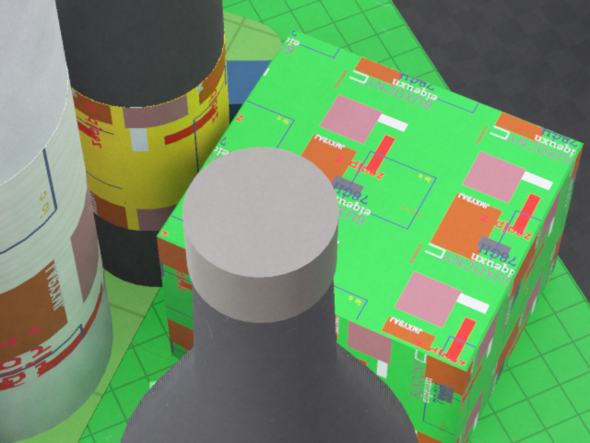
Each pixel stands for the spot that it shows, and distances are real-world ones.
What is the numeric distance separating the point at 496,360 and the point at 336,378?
0.813 feet

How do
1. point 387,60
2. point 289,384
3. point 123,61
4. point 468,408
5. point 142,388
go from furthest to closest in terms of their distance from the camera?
point 387,60 → point 142,388 → point 468,408 → point 123,61 → point 289,384

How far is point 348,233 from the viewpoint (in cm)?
58.7

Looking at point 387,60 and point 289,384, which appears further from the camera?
point 387,60

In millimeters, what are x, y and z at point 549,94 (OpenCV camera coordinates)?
(270, -134, 1834)

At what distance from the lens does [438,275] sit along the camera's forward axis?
1.897 ft

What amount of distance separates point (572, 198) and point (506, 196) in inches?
46.60

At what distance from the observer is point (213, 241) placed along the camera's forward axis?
1.078ft

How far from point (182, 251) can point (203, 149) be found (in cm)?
4.4

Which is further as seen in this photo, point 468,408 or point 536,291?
point 536,291

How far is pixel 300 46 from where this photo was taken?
63.2 centimetres

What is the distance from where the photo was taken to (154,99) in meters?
0.575

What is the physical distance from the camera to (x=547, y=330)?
66.4 centimetres

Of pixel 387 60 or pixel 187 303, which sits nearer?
pixel 187 303

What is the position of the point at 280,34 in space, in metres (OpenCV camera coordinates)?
(-0.006, -0.080, 0.744)

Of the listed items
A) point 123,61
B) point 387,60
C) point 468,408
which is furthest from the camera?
point 387,60

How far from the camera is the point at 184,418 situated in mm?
389

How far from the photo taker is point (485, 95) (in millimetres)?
1833

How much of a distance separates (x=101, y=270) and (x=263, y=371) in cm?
27.6

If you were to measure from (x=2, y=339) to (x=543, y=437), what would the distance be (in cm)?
20.3

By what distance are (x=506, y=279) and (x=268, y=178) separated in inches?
9.99

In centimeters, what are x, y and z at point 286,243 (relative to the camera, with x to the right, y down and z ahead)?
(-0.2, 0.4, 32.8)

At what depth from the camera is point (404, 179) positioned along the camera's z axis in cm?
59.9
